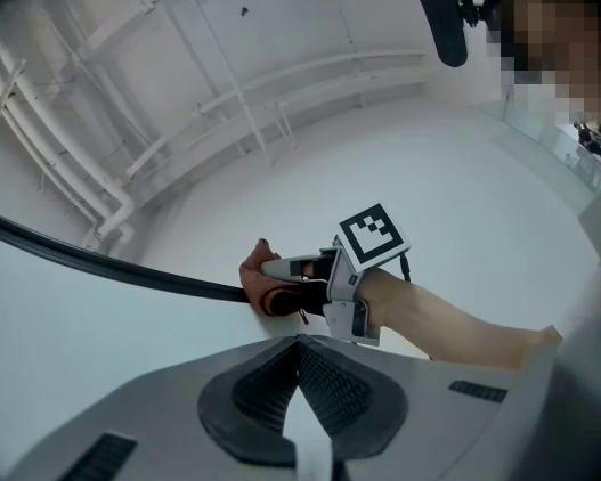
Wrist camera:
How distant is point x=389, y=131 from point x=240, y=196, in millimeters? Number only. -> 1330
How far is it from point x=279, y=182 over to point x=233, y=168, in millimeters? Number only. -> 773
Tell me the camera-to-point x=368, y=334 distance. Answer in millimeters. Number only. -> 190
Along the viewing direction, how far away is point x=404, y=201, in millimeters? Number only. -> 784
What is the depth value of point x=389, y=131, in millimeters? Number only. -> 1241
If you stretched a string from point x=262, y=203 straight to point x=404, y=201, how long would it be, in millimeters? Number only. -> 824
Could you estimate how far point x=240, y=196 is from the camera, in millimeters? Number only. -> 1249
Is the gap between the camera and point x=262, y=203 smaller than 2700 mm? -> yes
